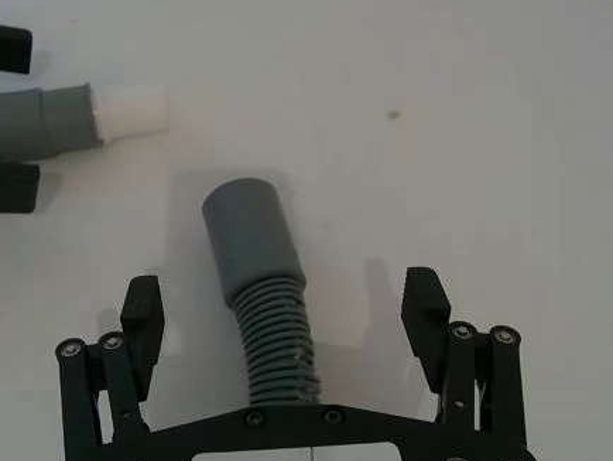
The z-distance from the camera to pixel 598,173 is 8.6 in.
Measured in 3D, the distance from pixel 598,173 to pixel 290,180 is 4.6 in.
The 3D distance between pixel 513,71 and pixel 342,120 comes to 3.1 in.
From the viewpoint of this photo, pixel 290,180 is 8.1 in away.
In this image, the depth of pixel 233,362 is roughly 6.8 in.
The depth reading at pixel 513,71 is 9.5 in.
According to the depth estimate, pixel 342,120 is 8.7 in from the camera.
